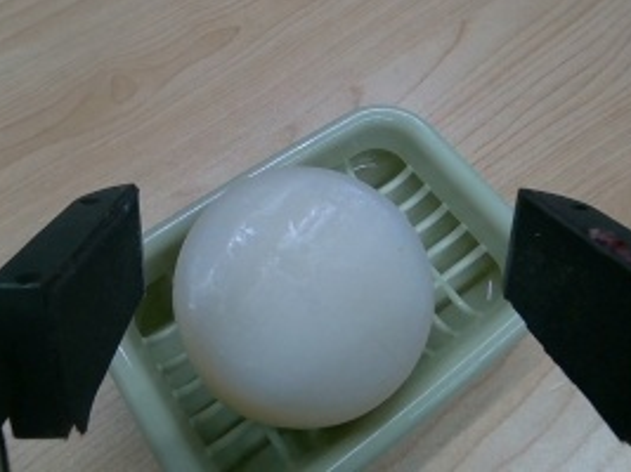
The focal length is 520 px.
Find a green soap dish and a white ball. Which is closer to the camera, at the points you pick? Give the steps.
Green soap dish: at (379, 145), depth ≈ 17.6 cm
White ball: at (303, 289), depth ≈ 12.0 cm
Compare the depths: 12.0 < 17.6
Answer: white ball
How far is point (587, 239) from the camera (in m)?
0.077
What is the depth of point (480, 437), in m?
0.156
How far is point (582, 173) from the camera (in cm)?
19.8
